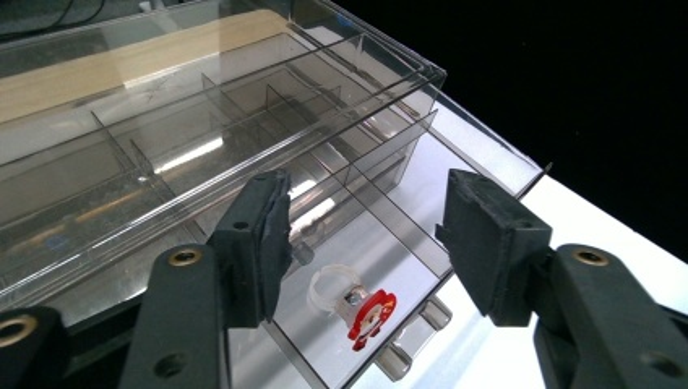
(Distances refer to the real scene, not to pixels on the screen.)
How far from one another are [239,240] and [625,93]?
0.93 m

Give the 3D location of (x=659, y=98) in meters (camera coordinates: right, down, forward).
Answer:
(0.631, -0.194, 0.700)

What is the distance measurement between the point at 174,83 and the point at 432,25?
0.92m

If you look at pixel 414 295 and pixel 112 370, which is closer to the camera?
pixel 112 370

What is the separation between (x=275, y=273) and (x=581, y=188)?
101.9 centimetres

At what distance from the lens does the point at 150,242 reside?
4.43 inches

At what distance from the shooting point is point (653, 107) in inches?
28.12

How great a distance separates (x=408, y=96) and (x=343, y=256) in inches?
4.30

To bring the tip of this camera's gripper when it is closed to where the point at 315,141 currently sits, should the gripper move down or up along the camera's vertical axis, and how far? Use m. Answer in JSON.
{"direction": "up", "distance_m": 0.030}

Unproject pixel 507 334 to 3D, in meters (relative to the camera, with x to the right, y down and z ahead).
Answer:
(0.102, 0.088, 0.219)

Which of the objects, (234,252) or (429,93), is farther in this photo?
(429,93)

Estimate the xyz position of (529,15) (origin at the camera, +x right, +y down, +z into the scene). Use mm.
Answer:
(421, -407, 792)

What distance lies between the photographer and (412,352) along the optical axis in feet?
0.41

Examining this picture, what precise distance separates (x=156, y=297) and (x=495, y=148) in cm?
17.8

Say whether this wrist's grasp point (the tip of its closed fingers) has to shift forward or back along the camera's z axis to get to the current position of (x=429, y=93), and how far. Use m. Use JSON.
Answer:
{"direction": "forward", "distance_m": 0.086}

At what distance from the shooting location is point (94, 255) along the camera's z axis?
10.4 centimetres

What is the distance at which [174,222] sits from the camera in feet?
0.39

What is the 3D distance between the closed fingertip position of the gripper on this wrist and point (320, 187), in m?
0.06

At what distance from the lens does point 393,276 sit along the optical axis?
23.1 cm

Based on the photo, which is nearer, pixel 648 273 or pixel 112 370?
pixel 112 370

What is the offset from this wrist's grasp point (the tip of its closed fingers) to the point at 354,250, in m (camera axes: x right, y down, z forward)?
(-0.003, 0.030, 0.125)

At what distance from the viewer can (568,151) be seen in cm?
87.4

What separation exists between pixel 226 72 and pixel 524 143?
910 mm

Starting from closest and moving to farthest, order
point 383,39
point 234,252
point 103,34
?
point 234,252 → point 103,34 → point 383,39

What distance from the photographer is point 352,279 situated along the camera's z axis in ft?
0.47

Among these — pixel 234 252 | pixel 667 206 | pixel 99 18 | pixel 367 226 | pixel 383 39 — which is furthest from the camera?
pixel 99 18

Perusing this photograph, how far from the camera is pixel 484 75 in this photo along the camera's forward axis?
93.6 centimetres
